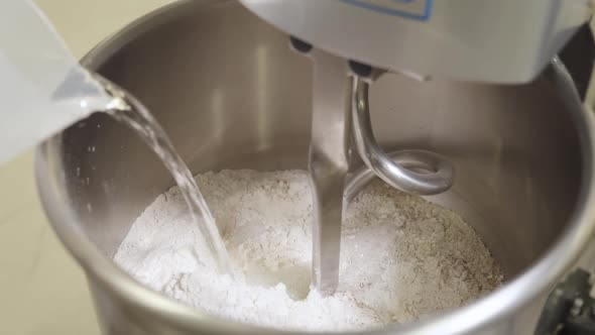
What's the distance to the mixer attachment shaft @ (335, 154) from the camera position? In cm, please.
109.9 centimetres.
